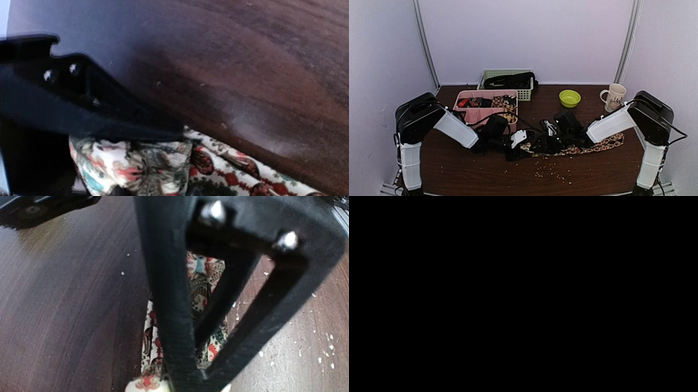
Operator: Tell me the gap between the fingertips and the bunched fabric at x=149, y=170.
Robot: 1.2 centimeters
